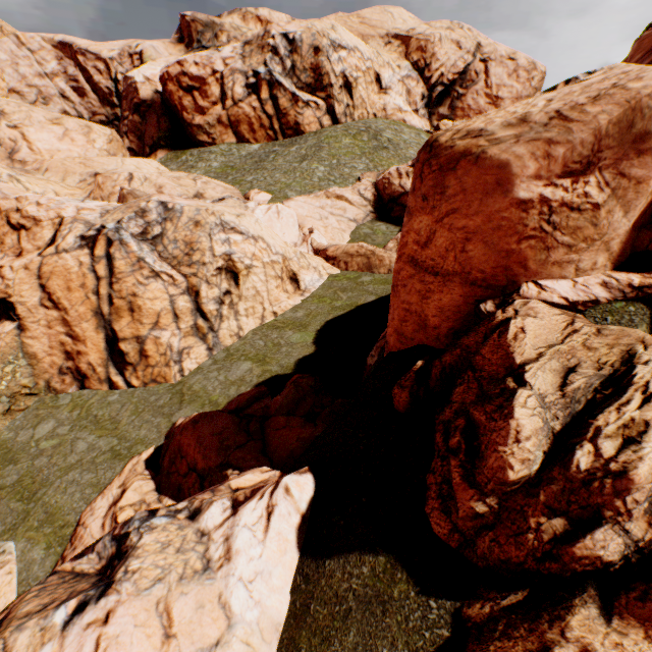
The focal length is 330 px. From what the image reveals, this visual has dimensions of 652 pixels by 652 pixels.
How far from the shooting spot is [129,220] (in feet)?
54.7

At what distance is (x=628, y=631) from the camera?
9.69ft

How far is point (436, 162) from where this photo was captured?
17.9ft

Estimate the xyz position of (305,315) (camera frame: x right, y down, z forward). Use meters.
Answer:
(-1.21, -0.62, 18.92)

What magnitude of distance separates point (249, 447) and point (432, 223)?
839 centimetres

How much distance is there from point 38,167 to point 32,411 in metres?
34.6

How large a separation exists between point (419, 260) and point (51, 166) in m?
45.1

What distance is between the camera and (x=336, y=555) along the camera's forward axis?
4941 millimetres

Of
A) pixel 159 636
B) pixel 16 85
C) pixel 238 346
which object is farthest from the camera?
pixel 16 85

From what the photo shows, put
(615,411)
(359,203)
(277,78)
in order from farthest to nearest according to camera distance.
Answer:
(277,78) > (359,203) > (615,411)

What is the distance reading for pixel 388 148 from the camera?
4525 centimetres

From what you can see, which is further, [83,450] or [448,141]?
[83,450]

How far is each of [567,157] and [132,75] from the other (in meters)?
70.9

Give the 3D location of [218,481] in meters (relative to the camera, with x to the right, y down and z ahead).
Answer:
(-2.99, 4.33, 9.08)

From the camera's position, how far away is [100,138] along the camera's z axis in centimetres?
4072

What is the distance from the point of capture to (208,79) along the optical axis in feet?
157

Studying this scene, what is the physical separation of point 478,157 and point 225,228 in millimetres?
15258

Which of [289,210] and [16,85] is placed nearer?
[289,210]

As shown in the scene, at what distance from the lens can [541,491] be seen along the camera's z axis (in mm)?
3561

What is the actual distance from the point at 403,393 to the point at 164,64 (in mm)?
75728

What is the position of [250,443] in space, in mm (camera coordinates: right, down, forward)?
(-2437, 3779, 10469)

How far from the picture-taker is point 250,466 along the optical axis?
29.7ft
